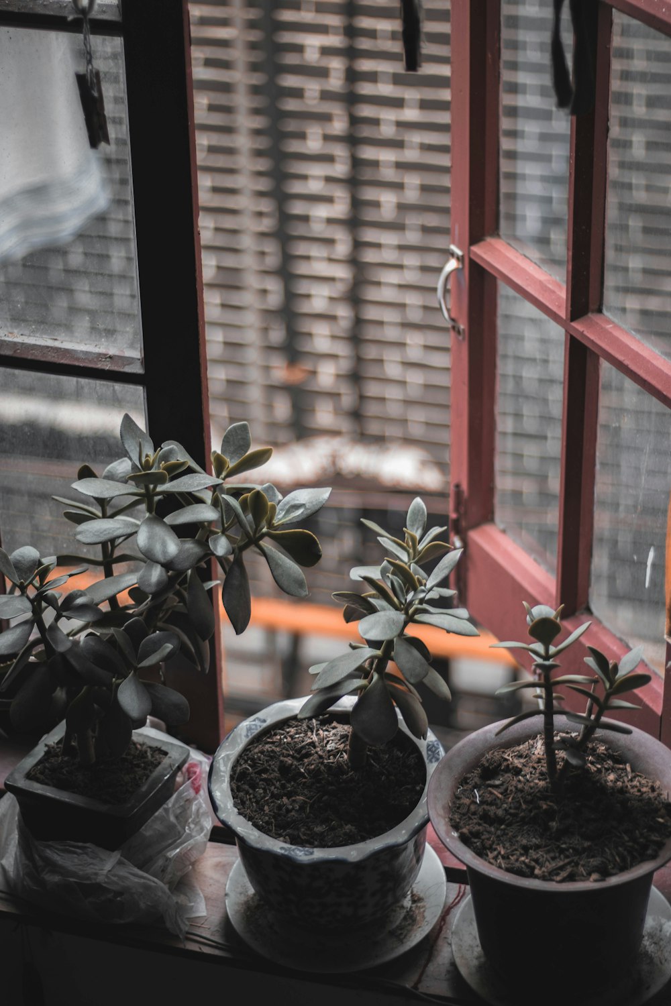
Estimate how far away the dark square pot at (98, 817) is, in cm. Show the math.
Endpoints: (4, 783), (174, 783)
Physical size ≈ 21.9 cm
Size in the image = 174 − 4 = 170 px
Focal length ≈ 1110 px
Distance from the camera = focal length × physical size / size in the image = 1110 × 21.9 / 170 = 143.0 cm
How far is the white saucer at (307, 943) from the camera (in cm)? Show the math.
Endpoints: (227, 917), (446, 900)
Physical size ≈ 28.9 cm
Size in the image = √((446 − 227)² + (917 − 900)²) = 220 px
Distance from the camera = focal length × physical size / size in the image = 1110 × 28.9 / 220 = 145.8 cm
